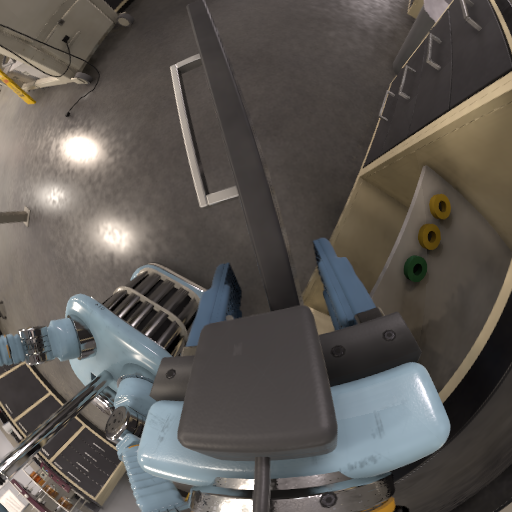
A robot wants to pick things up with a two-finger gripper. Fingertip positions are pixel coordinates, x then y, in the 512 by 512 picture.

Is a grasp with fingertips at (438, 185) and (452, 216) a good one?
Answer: No

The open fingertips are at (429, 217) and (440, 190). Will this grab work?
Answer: Yes

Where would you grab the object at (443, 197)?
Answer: [[436, 189], [440, 223]]

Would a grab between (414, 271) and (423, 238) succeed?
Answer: No

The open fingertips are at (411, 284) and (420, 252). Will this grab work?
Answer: Yes

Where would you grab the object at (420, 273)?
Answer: [[408, 284], [419, 251]]

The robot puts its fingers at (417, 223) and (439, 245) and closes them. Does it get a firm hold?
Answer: Yes

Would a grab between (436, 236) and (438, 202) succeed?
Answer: No

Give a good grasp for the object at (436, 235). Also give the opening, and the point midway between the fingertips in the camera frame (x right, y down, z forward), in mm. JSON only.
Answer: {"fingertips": [[426, 253], [429, 219]], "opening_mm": 81, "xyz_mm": [400, -46, 397]}

